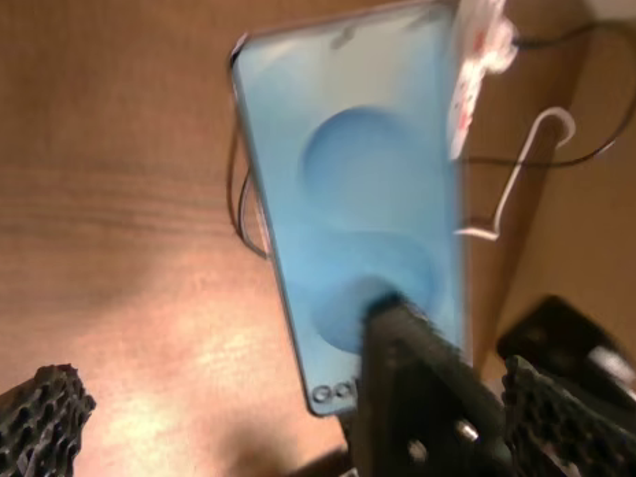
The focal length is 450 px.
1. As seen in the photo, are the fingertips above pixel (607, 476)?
Yes.
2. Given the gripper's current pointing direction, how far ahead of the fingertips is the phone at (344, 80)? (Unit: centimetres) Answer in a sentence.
The approach-axis offset between the TCP and the phone at (344, 80) is 6.8 cm.
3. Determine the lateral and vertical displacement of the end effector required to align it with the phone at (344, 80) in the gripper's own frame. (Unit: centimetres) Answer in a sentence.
The planar move that aligns the end effector with the phone at (344, 80) is 1.5 cm right and 5.4 cm up.
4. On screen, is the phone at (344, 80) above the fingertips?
Yes.
